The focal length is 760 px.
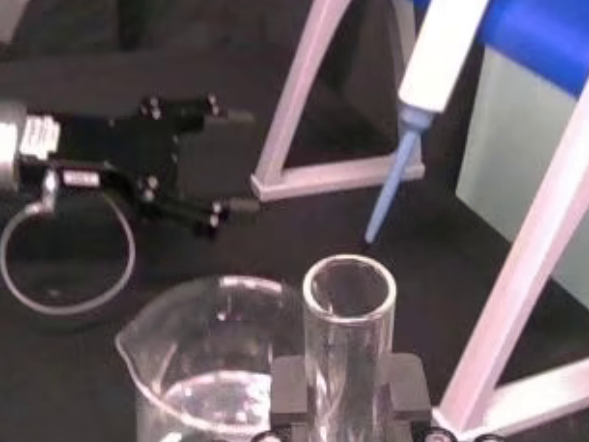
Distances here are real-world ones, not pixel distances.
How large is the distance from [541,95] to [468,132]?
0.13 m

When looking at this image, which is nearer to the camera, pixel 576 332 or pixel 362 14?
pixel 576 332

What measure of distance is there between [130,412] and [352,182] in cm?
30.6

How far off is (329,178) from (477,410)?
281mm

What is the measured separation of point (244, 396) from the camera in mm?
373

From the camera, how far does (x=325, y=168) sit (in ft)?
2.23

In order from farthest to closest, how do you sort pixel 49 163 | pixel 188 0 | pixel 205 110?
pixel 188 0
pixel 205 110
pixel 49 163

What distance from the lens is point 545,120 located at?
948 millimetres

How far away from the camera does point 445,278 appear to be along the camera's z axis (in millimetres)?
581

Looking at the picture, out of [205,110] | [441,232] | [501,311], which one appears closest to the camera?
[501,311]

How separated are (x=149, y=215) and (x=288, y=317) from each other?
141mm

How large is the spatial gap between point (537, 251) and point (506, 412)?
0.12 meters

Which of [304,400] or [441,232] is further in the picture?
[441,232]

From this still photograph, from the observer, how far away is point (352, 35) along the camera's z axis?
38.72 inches

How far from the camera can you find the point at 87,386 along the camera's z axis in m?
0.46

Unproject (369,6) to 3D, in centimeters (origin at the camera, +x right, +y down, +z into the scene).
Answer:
(9.8, -27.8, 96.5)

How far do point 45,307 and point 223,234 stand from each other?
0.15 meters

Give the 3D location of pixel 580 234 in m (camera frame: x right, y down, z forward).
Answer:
(0.356, 0.016, 0.956)

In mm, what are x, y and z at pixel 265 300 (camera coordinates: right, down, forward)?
(-14, 37, 370)

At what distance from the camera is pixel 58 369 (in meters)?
0.47

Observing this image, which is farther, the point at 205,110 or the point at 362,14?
the point at 362,14

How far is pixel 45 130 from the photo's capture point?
1.530 feet

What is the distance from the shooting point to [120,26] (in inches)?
35.01
